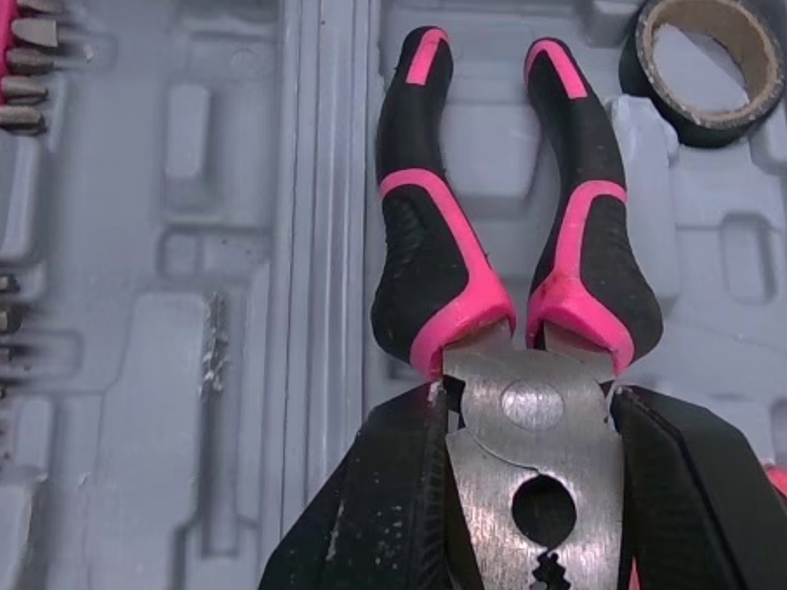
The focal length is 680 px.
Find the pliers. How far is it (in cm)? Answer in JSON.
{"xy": [424, 259], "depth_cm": 11.2}
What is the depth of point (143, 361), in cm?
13.7
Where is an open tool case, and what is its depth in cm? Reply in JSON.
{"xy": [185, 452], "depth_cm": 13.4}
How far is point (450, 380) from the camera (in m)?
0.10
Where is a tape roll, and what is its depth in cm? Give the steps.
Pixel: (652, 85)
Opposite edges: (642, 9), (766, 118)
Span in pixels = sqrt((766 - 642)**2 + (118 - 9)**2) = 165 px
True span ~ 4.2 cm
Distance from the camera = focal length * true span / span in pixels = 680 * 4.2 / 165 = 17.3 cm
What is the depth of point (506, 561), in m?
0.08
